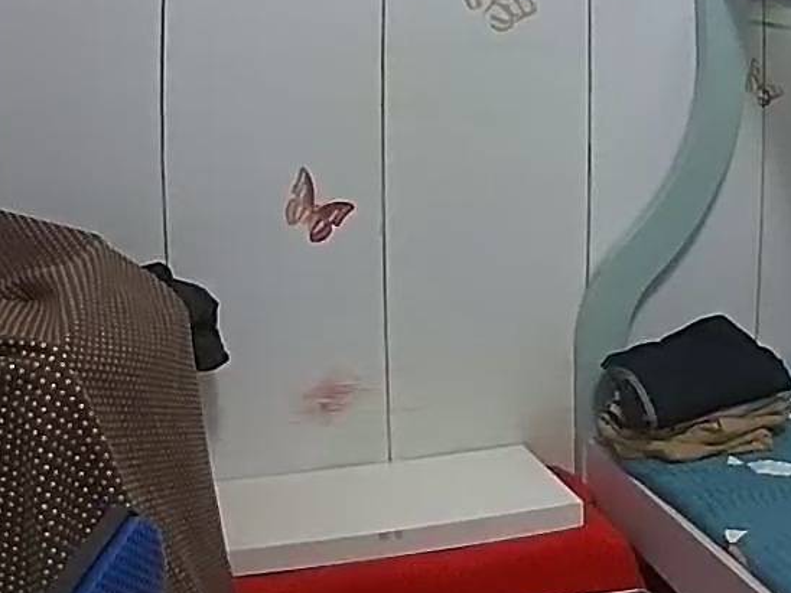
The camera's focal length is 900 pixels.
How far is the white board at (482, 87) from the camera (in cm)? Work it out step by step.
True size ≈ 39.5 cm
Opposite edges: (384, 87), (586, 87)
Size in pixels = 586 − 384 = 202 px
Depth = focal length × true size / size in pixels = 900 × 39.5 / 202 = 176.0 cm
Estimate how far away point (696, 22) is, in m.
1.765
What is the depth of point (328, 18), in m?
1.567
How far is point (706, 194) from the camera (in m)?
1.807
